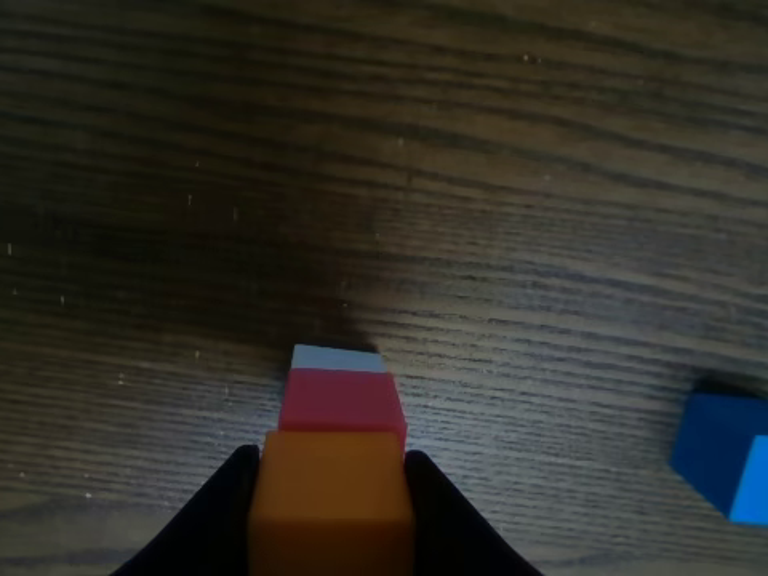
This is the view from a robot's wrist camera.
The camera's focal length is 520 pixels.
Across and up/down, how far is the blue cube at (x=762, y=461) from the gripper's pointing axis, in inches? Right by 4.4 inches, then down by 1.0 inches.
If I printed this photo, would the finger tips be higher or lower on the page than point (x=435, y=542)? Higher.
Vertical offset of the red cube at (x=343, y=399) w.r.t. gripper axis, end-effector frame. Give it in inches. Up by 0.1 inches.
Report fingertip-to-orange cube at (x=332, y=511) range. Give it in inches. Roughly 0.7 inches.
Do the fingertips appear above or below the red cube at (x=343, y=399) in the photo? Below.
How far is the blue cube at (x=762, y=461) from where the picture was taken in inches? Roughly 5.3 inches.
